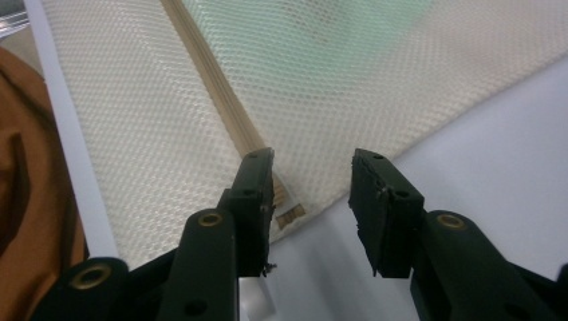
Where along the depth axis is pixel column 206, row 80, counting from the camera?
Approx. 17.8 cm
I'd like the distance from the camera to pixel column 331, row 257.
Approx. 14.1 cm
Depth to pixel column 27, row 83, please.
Approx. 26.5 cm
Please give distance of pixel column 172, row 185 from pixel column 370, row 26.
Approx. 16.0 cm
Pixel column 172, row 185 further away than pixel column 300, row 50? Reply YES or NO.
NO
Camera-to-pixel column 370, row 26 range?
Approx. 19.3 cm
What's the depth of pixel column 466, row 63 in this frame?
Approx. 17.9 cm
